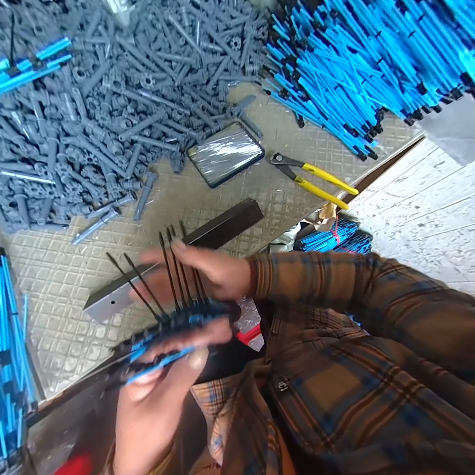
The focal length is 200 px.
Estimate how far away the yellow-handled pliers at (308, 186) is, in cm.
36.9
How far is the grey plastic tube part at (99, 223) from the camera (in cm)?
35.4
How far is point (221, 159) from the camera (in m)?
0.39
